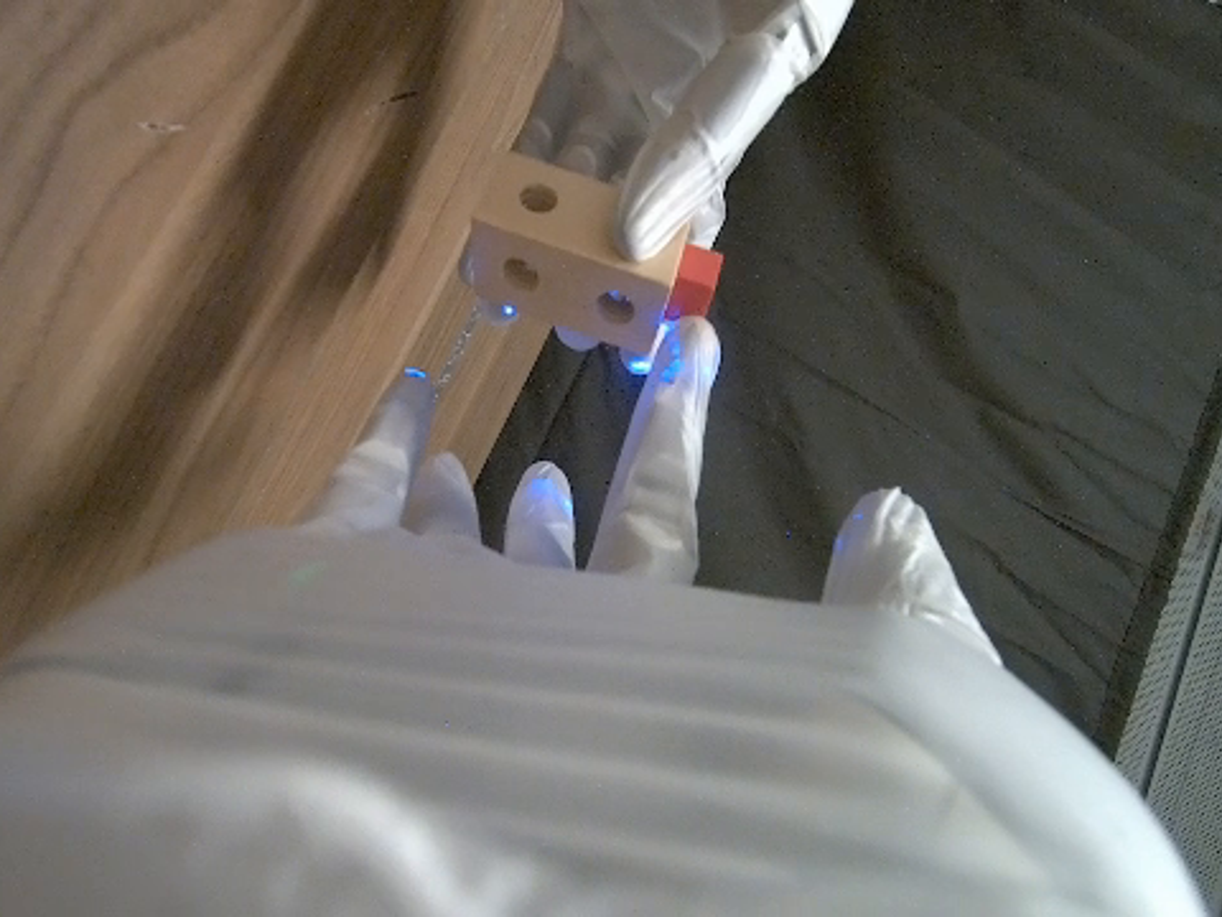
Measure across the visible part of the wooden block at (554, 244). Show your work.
True size ≈ 6.2 cm
Opposite edges: (473, 217), (671, 285)
Size in pixels = √((671 − 473)² + (285 − 217)²) = 209 px
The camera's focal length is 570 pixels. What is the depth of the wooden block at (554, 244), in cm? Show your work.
Distance from the camera = focal length × true size / size in pixels = 570 × 6.2 / 209 = 16.9 cm
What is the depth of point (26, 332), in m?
0.141
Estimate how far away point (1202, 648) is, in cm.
111.1
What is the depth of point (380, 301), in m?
0.297
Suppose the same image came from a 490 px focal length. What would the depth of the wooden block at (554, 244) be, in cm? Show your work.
Distance from the camera = focal length × true size / size in pixels = 490 × 6.2 / 209 = 14.5 cm
